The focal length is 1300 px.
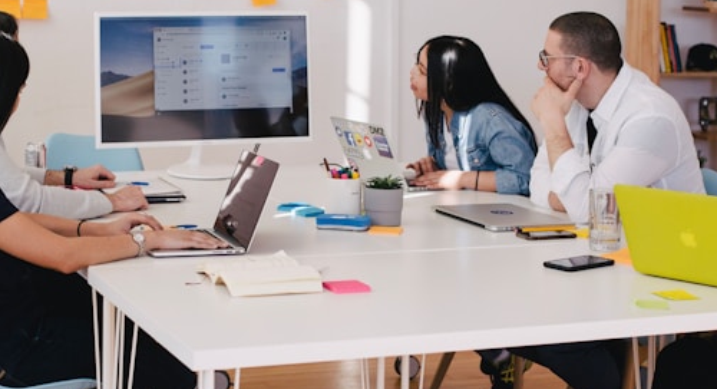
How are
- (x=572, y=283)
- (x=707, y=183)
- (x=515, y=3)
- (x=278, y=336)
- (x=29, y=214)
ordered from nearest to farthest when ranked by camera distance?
(x=278, y=336) → (x=572, y=283) → (x=29, y=214) → (x=707, y=183) → (x=515, y=3)

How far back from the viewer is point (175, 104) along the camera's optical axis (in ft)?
13.1

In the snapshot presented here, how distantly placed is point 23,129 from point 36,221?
8.81 feet

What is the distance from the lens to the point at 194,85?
400 cm

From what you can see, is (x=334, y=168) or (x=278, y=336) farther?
(x=334, y=168)

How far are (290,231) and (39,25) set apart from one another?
2.66m

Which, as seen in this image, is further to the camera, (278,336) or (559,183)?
(559,183)

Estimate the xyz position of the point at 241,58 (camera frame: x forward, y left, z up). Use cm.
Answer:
(404, 36, 42)

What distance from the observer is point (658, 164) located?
3.03 meters

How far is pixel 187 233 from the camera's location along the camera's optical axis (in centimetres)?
257

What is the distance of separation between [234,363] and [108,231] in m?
1.10

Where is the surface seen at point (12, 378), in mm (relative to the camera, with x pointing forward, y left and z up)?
(2482, 659, -349)

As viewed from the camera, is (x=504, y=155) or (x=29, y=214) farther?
(x=504, y=155)

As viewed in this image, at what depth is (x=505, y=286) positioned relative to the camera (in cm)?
222

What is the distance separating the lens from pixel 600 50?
10.6 ft

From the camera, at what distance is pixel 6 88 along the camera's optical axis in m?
2.53

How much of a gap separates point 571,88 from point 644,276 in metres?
0.98

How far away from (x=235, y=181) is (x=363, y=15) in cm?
293

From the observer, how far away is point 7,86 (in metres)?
2.53

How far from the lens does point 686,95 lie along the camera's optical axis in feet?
20.3

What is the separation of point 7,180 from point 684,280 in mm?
1634

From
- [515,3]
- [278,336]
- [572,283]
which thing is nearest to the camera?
[278,336]

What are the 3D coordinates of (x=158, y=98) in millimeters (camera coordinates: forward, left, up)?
(3968, 607, 291)
